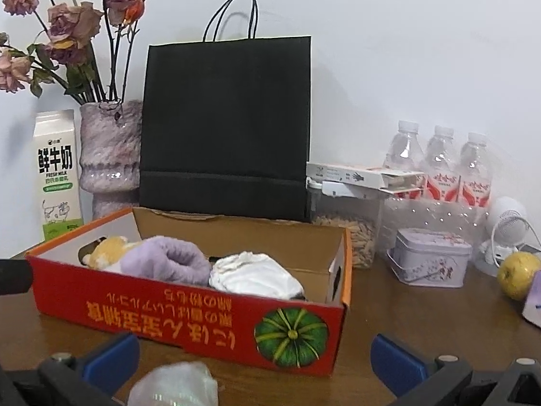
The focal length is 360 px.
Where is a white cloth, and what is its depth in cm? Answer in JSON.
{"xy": [243, 274], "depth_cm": 32.5}
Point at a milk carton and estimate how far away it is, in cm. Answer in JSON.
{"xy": [56, 178], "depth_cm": 50.6}
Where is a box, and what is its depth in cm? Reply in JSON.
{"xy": [422, 256], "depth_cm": 44.6}
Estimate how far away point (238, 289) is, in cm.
30.4
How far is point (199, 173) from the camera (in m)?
0.50
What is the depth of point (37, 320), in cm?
33.5
